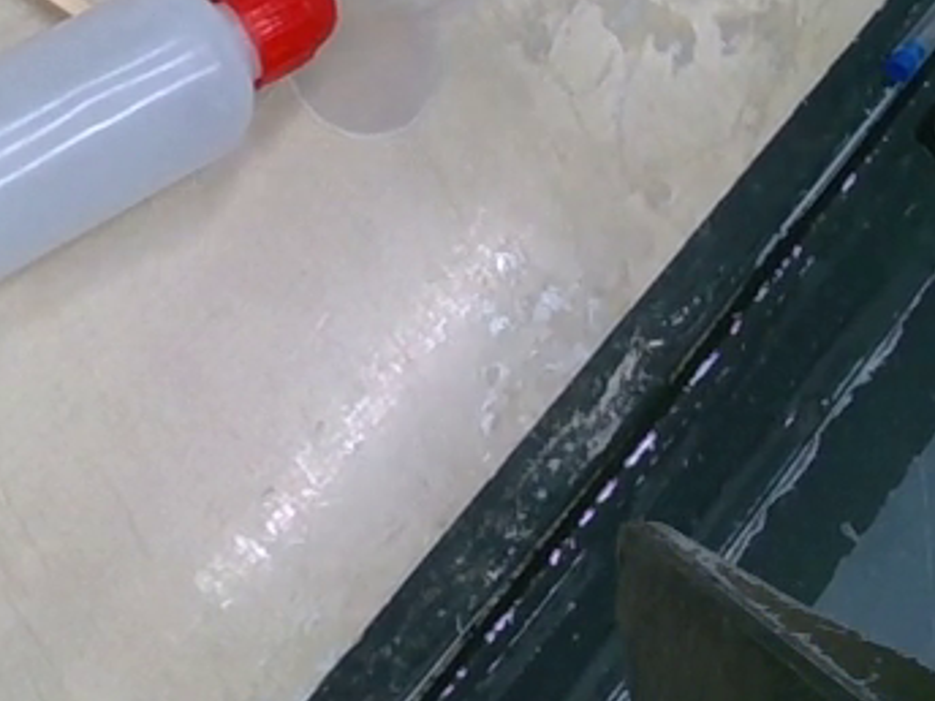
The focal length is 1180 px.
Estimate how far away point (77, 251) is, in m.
0.39
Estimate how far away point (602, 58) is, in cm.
47.2
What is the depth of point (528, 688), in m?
0.45
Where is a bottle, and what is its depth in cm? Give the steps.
Position in the image: (107, 104)
Opposite edges: (64, 22), (178, 177)
Apparent span = √((178 − 64)² + (177 − 22)²) = 192 px
True span ≈ 5.7 cm
Depth = focal length × true span / apparent span = 1180 × 5.7 / 192 = 35.0 cm
